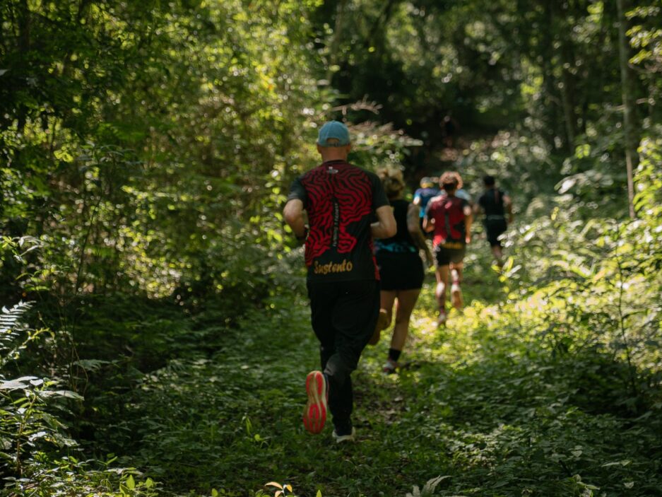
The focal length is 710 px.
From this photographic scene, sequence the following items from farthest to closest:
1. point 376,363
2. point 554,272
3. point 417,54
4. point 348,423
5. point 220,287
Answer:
point 417,54 → point 220,287 → point 376,363 → point 554,272 → point 348,423

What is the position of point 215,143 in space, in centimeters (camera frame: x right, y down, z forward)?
(-182, -164, 1101)

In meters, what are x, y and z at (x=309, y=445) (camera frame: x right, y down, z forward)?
(-0.17, 1.55, 5.53)

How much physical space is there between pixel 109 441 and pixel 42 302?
118 cm

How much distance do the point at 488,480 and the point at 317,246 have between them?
2.06 meters

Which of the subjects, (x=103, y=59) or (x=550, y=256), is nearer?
(x=103, y=59)

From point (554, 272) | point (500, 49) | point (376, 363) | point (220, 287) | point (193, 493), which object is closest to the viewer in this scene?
point (193, 493)

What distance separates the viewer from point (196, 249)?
31.1ft

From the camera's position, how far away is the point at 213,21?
1027 cm

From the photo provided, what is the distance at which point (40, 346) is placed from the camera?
5.36 metres

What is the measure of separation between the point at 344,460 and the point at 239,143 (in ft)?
24.0

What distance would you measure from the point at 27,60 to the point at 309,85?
7.78 meters

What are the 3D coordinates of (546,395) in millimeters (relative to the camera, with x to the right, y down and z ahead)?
(1950, 1332, 6468)

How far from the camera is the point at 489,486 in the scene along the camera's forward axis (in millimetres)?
4449

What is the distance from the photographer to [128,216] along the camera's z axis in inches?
297

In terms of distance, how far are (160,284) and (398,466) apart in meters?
4.93

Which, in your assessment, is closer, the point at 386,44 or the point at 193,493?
the point at 193,493

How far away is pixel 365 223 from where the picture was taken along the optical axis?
214 inches

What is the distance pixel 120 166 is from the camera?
6.23m

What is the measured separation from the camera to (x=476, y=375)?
7.41 metres

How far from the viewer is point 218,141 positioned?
10.9 m

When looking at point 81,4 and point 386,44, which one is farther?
point 386,44

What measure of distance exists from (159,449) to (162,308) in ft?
12.9
